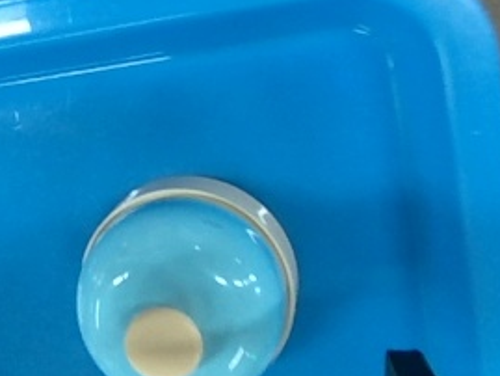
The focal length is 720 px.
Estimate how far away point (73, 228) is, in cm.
22.6
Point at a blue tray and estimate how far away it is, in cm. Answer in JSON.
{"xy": [458, 120], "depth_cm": 17.4}
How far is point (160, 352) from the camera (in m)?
0.181
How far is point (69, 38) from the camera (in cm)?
18.6
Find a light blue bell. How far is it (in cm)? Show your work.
Location: (184, 295)
Edges: (105, 375), (269, 210)
Size in the image = √((269 - 105)² + (375 - 210)²) = 233 px
Physical size ≈ 6.4 cm
Depth = focal length × physical size / size in the image = 720 × 6.4 / 233 = 19.8 cm
